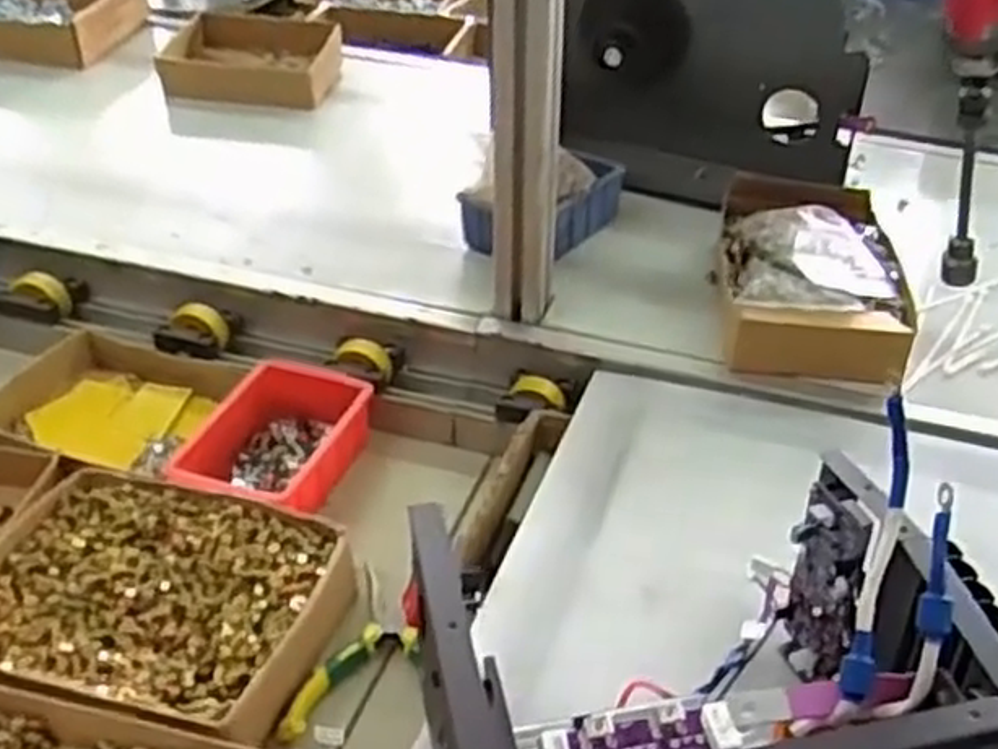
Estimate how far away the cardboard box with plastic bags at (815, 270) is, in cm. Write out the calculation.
Edge pixels: (815, 184), (815, 379)
Real size ~ 16.2 cm
Size in the image = 379 - 184 = 195 px
Focal length ~ 1080 px
Distance from the camera = focal length * real size / size in the image = 1080 * 16.2 / 195 = 89.7 cm
